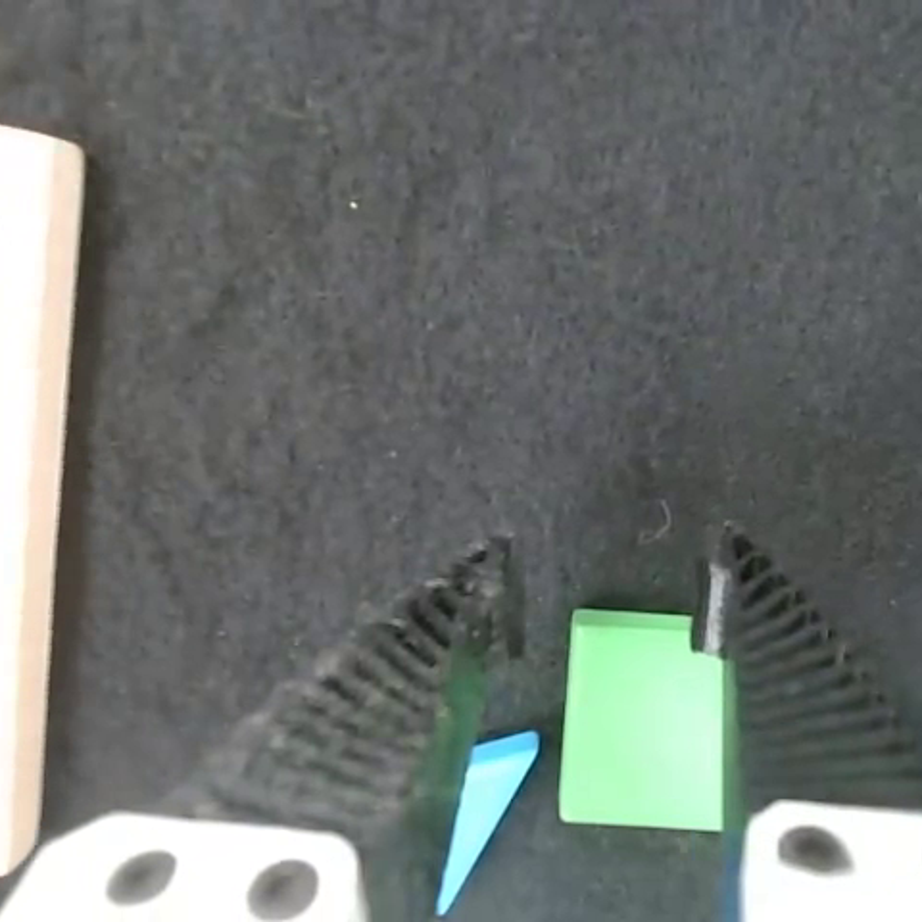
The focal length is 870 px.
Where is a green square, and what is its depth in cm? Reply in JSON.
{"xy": [646, 723], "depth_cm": 13.9}
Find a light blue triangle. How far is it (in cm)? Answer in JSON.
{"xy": [486, 788], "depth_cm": 13.9}
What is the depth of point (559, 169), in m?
0.135
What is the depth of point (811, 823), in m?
0.077
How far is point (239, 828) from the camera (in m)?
0.076
